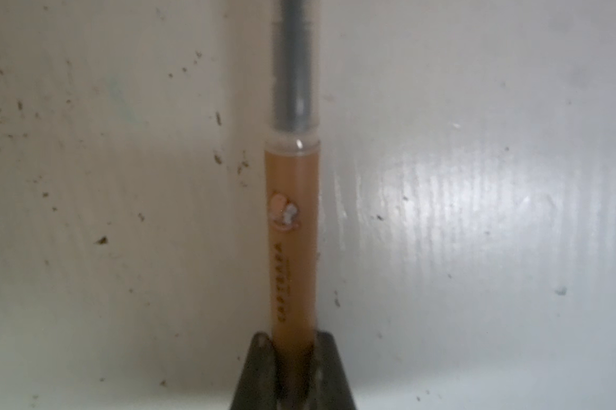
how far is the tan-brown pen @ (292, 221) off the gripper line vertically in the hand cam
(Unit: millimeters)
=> I'd say 41 mm up.
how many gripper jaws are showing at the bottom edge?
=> Two gripper jaws are showing.
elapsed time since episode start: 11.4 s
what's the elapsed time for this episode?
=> 11.4 s
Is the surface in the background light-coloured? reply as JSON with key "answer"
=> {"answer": "yes"}
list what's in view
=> A brown-orange pen with a clear cap, two dark gripper jaws, and a whitish surface with dark specks.
